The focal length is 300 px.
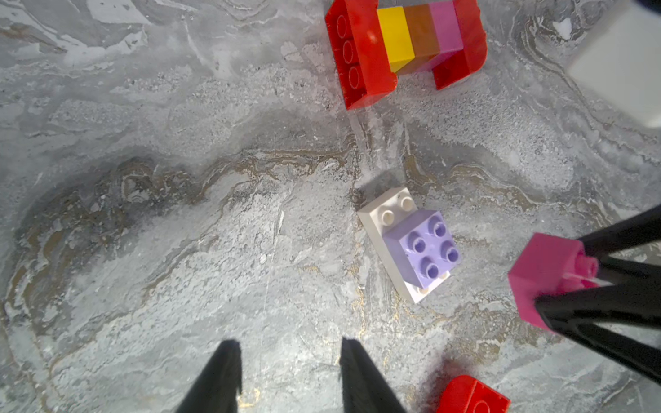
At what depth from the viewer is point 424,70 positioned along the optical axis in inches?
9.06

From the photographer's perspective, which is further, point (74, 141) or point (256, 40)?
point (256, 40)

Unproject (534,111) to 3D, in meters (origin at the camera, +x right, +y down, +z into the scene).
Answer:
(0.165, -0.074, 0.269)

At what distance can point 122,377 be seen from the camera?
0.16 m

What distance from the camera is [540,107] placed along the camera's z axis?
0.27m

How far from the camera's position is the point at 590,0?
29.4cm

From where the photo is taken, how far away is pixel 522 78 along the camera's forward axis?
0.27 meters

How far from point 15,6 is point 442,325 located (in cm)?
32.5

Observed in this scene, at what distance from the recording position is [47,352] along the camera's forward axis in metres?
0.15

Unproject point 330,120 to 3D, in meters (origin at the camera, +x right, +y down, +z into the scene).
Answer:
(-0.002, -0.056, 0.204)

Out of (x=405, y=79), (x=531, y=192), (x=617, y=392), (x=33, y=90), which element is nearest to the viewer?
(x=33, y=90)

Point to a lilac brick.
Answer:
(425, 249)

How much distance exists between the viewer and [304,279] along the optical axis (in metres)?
0.20

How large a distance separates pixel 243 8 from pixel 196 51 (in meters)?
0.04

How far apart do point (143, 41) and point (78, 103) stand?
0.05 metres

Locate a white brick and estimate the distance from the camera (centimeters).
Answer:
(385, 212), 19.7 centimeters

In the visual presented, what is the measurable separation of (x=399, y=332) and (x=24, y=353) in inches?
8.76

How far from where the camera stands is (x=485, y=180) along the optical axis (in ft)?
0.82

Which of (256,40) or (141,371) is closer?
(141,371)
